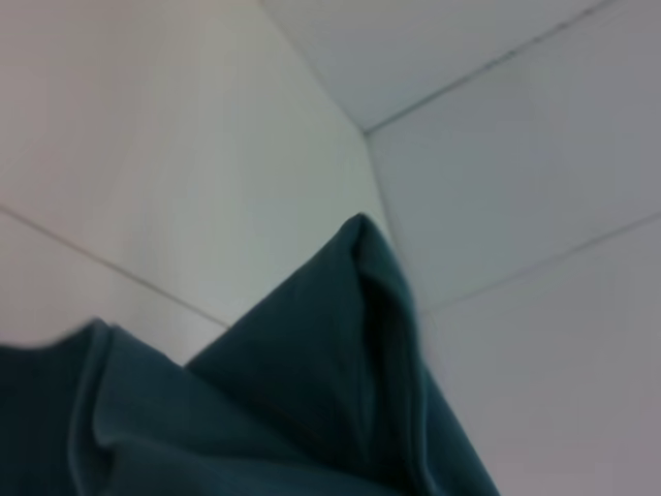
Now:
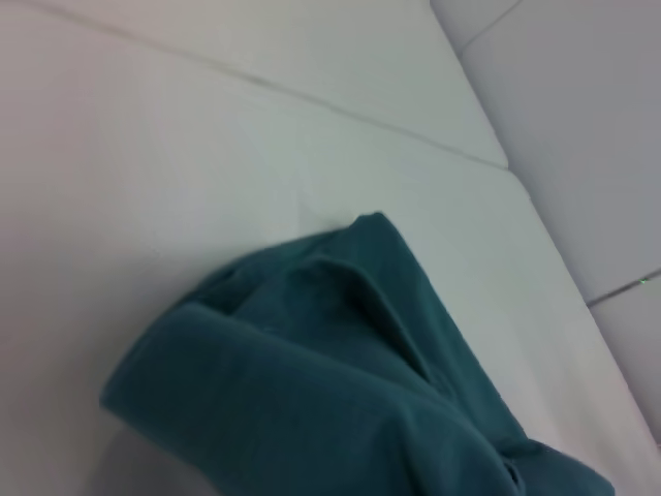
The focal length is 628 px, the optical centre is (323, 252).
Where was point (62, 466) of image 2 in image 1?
out of view
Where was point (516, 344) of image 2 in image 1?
out of view
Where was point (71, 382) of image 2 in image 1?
out of view
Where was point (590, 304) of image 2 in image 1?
out of view
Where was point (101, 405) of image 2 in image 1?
out of view
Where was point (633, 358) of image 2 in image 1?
out of view
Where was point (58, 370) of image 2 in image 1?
out of view
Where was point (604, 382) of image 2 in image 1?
out of view
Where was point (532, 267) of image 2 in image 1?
out of view
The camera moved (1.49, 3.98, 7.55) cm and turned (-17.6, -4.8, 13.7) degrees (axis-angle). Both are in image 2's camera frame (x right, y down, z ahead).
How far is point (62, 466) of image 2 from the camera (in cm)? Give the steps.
Same point in image 1: out of view, so can't triangulate
Depth by eye ~ 21.0 cm
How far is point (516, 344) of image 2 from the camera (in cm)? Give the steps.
Same point in image 1: out of view, so can't triangulate
Depth by eye ~ 54.1 cm
